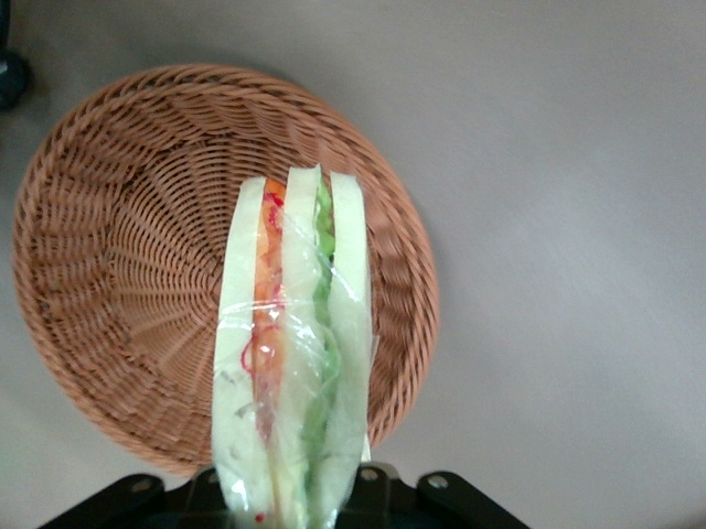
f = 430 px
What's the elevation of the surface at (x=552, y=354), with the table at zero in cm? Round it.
It's 0 cm up.
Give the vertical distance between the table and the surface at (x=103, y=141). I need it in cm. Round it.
It's 4 cm up.
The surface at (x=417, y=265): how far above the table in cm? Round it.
Its height is 5 cm.
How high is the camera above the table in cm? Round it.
The camera is at 30 cm.
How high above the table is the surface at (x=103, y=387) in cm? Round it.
Its height is 4 cm.
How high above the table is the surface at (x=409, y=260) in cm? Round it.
It's 5 cm up.
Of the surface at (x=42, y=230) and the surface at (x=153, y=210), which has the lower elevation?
The surface at (x=153, y=210) is lower.
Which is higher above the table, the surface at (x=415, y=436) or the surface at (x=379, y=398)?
The surface at (x=379, y=398) is higher.
